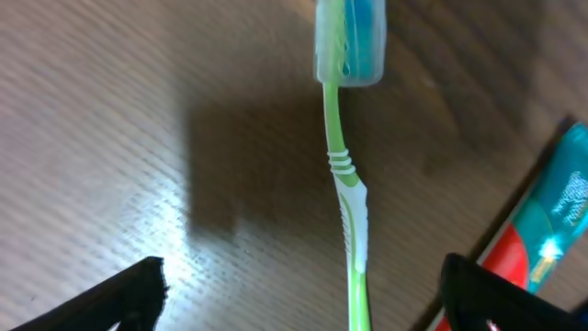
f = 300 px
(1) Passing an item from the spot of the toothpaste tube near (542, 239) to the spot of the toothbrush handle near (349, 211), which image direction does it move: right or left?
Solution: left
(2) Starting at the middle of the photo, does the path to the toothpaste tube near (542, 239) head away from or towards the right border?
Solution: towards
